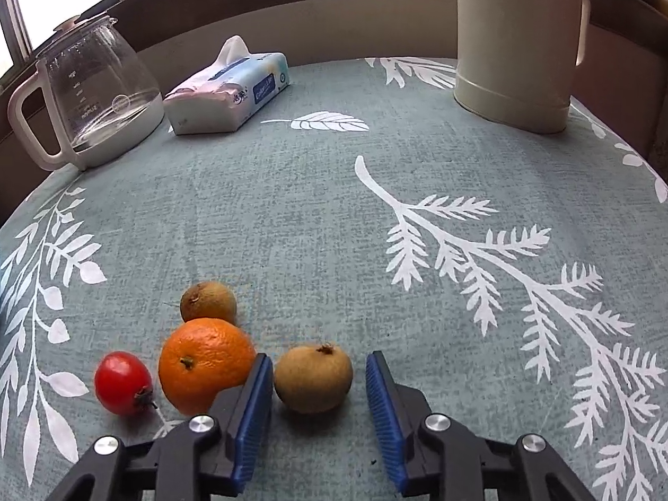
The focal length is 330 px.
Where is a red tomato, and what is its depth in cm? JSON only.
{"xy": [123, 381], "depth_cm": 11.6}
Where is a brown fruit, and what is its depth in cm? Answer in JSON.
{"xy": [311, 377], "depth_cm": 10.7}
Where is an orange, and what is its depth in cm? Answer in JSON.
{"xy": [209, 355], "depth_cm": 10.6}
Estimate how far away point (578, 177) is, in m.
0.177
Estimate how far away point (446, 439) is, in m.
0.070
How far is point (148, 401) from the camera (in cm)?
12.4
